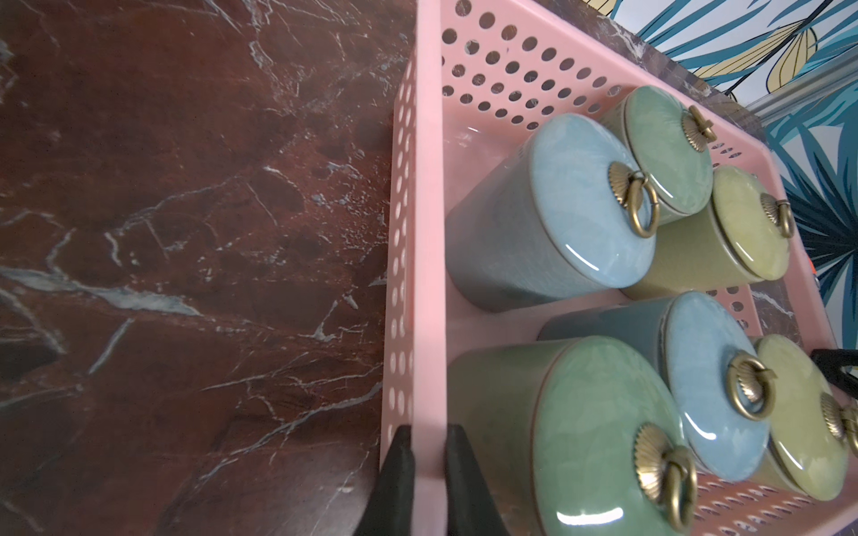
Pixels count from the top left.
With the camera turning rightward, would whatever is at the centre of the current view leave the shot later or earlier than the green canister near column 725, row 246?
earlier
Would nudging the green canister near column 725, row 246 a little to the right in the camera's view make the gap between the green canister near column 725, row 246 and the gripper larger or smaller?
larger
